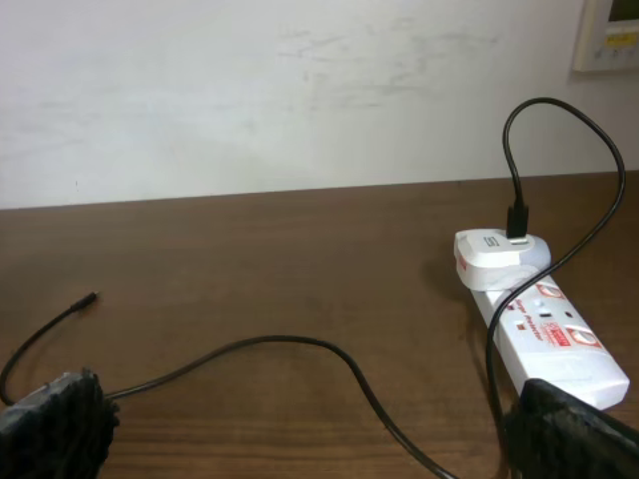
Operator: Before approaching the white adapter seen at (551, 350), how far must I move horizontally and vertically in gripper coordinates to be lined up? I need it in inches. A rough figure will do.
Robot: right: 6 in, down: 5 in
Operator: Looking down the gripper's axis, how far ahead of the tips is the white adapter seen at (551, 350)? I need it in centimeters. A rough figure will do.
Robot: ~16 cm
